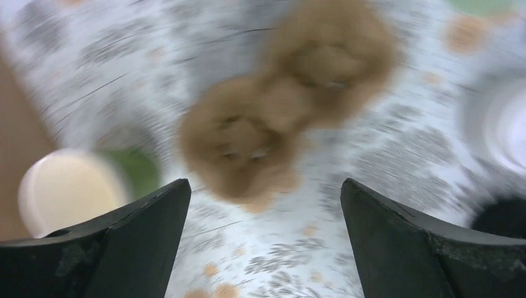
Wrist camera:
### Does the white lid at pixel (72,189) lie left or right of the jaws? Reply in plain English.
The white lid at pixel (72,189) is positioned to the gripper's left.

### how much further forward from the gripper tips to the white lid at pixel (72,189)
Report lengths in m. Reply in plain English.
The remaining forward travel before the fingers are even with the white lid at pixel (72,189) is 0.035 m.

